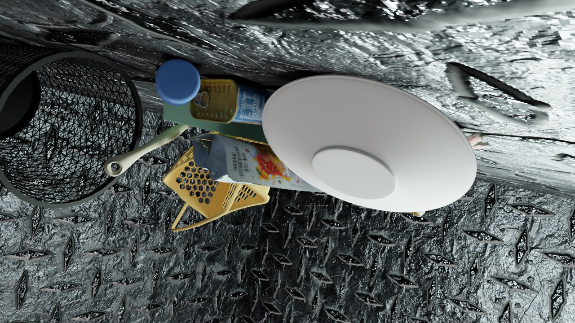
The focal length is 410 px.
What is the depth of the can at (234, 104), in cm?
53.4
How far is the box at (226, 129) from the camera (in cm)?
63.7
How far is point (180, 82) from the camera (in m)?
0.484
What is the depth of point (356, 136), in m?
0.421
